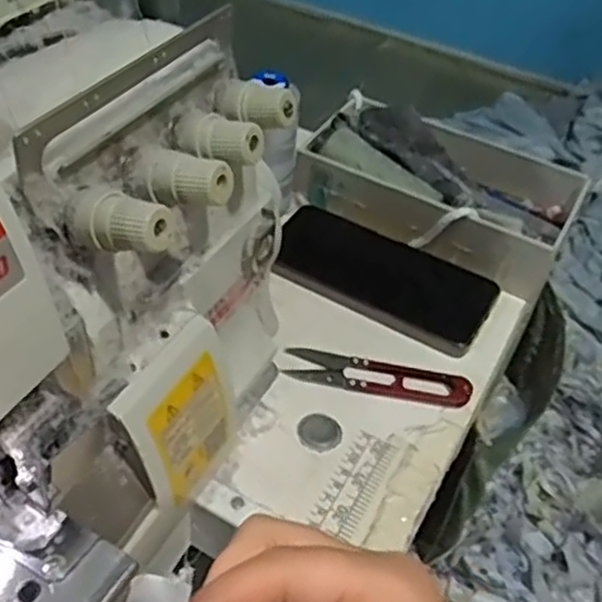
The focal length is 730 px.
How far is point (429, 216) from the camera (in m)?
0.56
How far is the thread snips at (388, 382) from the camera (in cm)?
46.6
